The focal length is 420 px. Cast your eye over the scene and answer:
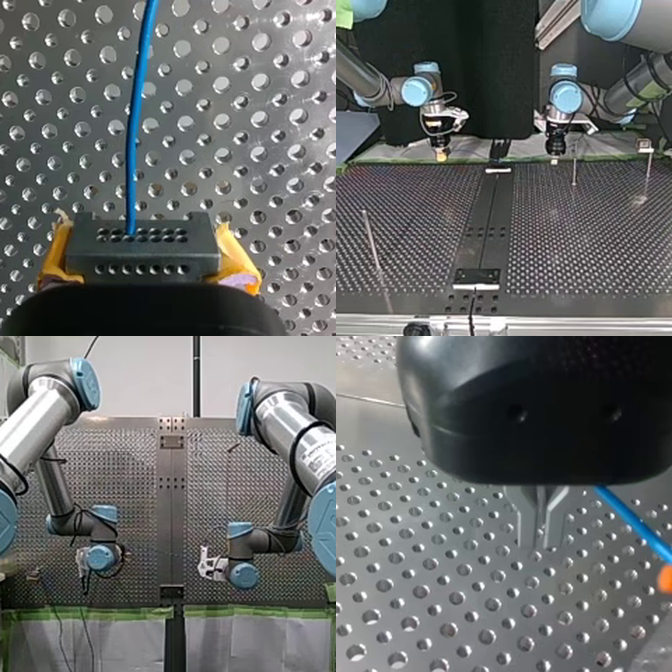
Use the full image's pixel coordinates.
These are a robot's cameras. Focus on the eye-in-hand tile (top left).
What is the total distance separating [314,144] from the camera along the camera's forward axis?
0.241 meters

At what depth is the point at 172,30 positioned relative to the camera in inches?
8.77

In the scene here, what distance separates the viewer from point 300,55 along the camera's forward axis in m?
0.225

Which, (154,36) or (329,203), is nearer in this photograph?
(154,36)

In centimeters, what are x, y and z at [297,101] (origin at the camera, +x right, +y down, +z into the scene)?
(6.9, -3.5, 23.3)

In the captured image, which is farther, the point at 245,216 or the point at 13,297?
the point at 13,297

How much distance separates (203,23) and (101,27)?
0.175ft

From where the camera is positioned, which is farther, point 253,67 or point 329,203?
point 329,203

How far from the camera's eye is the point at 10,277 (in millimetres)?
283

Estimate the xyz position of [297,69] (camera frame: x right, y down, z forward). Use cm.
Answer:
(6.7, -5.1, 22.7)

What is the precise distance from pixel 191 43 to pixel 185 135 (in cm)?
4.9

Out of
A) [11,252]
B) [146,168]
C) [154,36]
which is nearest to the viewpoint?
[154,36]

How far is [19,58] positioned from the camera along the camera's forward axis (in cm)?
23.0

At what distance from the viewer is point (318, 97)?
0.771 ft

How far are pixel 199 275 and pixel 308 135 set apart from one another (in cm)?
15.1

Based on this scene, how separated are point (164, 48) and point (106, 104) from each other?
0.044m

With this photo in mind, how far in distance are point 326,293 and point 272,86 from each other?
138 mm

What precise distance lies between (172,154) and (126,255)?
0.141 m

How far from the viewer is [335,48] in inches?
8.78

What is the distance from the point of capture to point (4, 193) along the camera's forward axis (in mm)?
262

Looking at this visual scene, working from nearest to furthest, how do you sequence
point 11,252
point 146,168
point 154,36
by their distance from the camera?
point 154,36, point 146,168, point 11,252

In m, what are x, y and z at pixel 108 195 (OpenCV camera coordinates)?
(-0.037, 0.017, 0.257)

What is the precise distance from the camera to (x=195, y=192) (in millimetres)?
255
